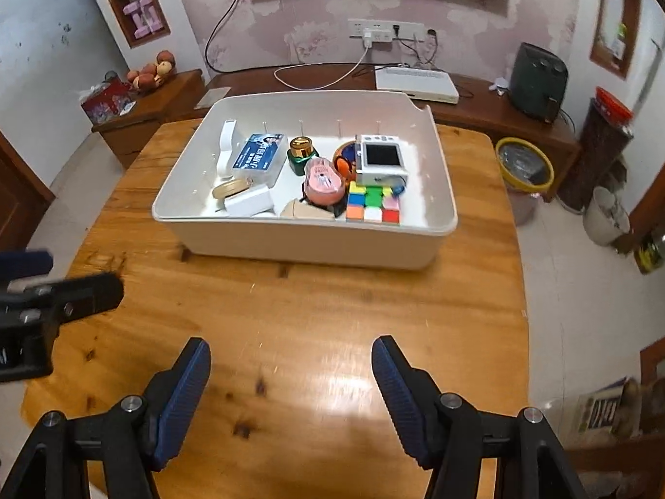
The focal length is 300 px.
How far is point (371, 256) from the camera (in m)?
0.291
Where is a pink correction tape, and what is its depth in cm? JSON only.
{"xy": [324, 180], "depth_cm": 33.3}
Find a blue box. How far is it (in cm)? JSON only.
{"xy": [257, 152], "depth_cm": 39.2}
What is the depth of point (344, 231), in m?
0.255
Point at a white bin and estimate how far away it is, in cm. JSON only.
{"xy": [303, 244], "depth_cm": 29.0}
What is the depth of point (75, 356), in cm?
31.8
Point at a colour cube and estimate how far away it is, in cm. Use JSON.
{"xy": [373, 207], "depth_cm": 28.8}
